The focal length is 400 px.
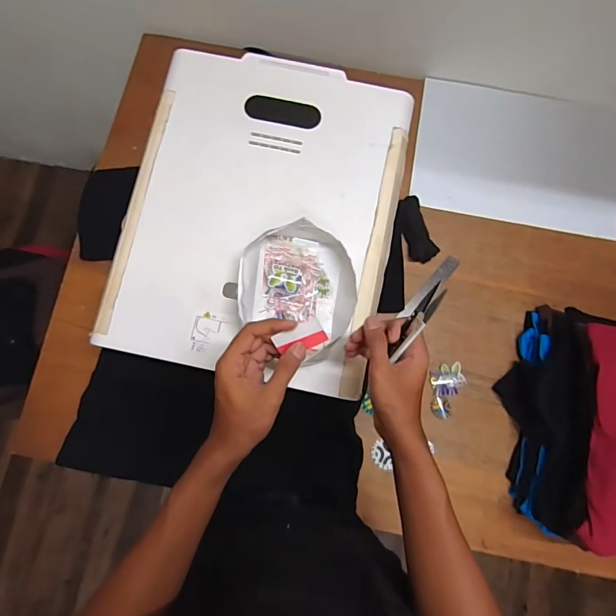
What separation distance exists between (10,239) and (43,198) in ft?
0.738

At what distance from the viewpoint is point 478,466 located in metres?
0.722

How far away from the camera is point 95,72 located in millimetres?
1611

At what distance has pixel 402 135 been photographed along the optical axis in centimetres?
65.4

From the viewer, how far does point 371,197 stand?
2.055 feet

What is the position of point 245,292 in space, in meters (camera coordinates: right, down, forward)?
(-0.087, -0.021, 0.540)

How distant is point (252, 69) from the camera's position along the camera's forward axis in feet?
2.158

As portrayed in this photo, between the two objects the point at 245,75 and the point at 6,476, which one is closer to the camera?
the point at 245,75

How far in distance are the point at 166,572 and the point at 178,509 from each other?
5.8 centimetres

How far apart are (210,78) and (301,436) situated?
601mm

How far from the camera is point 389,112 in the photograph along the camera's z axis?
65.6 centimetres

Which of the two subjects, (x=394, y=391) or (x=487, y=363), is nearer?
(x=394, y=391)

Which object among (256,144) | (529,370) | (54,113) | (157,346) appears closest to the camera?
(157,346)

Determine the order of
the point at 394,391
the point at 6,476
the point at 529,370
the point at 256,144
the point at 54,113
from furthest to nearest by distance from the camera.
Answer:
the point at 54,113
the point at 6,476
the point at 529,370
the point at 256,144
the point at 394,391

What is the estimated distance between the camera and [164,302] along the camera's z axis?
1.900ft

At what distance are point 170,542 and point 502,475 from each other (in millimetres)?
603

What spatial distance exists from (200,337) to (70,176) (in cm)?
158.1

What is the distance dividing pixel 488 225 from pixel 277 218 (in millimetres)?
443

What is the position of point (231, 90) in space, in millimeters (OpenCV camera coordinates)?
(-126, -350, 650)

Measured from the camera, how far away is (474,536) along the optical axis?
0.698 meters

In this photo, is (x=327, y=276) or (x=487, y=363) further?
(x=487, y=363)

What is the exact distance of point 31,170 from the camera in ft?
5.444

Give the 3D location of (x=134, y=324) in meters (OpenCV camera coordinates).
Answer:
(-0.258, 0.025, 0.572)
